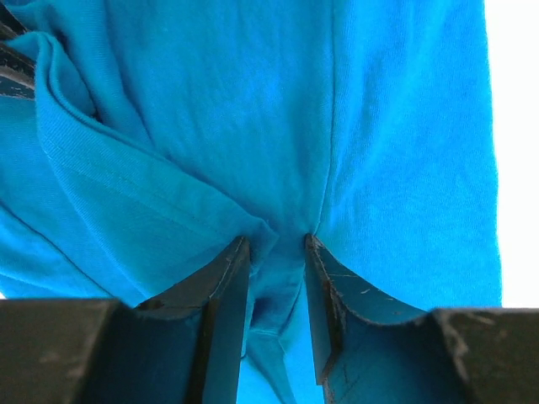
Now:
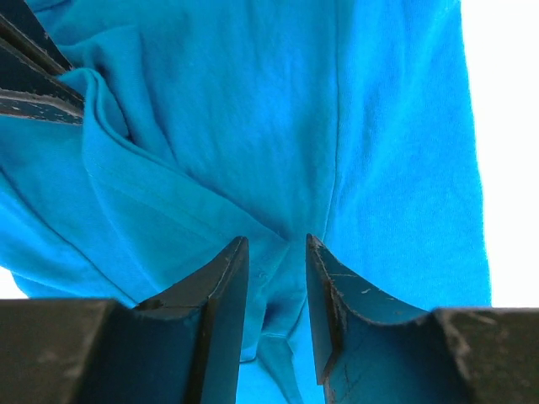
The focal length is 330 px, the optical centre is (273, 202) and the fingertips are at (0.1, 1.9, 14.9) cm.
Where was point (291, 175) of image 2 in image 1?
[281, 159]
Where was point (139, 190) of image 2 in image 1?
[108, 175]
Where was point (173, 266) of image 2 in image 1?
[152, 259]
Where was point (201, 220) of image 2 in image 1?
[182, 208]
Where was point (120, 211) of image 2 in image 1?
[88, 198]
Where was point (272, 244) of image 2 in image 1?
[261, 235]
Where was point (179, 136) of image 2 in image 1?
[155, 114]
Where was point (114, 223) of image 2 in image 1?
[80, 211]
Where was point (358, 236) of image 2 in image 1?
[355, 227]
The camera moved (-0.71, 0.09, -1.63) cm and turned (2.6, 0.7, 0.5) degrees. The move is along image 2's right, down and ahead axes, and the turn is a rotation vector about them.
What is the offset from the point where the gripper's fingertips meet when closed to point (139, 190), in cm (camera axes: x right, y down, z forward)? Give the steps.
Match in image 1: (108, 175)
Lens distortion: small
Corrected for the turn = (108, 175) rotated by (-2.6, -0.7, -0.5) degrees = (103, 191)
Parallax in x = 103 - 139 = -36 px
Pixels from centre = 103 - 273 = -170 px
Depth = (focal length * move right - pixels from centre * move ahead) / parallax = (330 * (-0.71) - (-170) * (-1.63)) / (-36) = (-234.3 - 277.1) / (-36) = -511.4 / (-36) = 14.2 cm
Right of the camera = (x - centre x) * depth / focal length = (139 - 273) * 14.2 / 330 = -5.8 cm
Down from the camera = (y - centre y) * depth / focal length = (190 - 202) * 14.2 / 330 = -0.5 cm
From the fingertips = (right, down, depth) - fingertips = (-5.8, -0.5, 14.2) - (0.1, 1.9, 14.9) = (-5.9, -2.4, -0.7) cm
Is that point where the fingertips would close? no
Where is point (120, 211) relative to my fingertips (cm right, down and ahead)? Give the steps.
Match in image 1: (88, 198)
Lens distortion: small
Corrected for the turn = (88, 198) rotated by (-2.6, -0.7, -0.5) degrees = (83, 215)
Parallax in x = 83 - 120 = -37 px
Pixels from centre = 83 - 273 = -190 px
Depth = (focal length * move right - pixels from centre * move ahead) / parallax = (330 * (-0.71) - (-190) * (-1.63)) / (-37) = (-234.3 - 309.7) / (-37) = -544 / (-37) = 14.7 cm
Right of the camera = (x - centre x) * depth / focal length = (120 - 273) * 14.7 / 330 = -6.8 cm
Down from the camera = (y - centre y) * depth / focal length = (211 - 202) * 14.7 / 330 = 0.4 cm
From the fingertips = (right, down, depth) - fingertips = (-6.8, 0.4, 14.7) - (0.1, 1.9, 14.9) = (-6.9, -1.5, -0.2) cm
Is that point where the fingertips would close? no
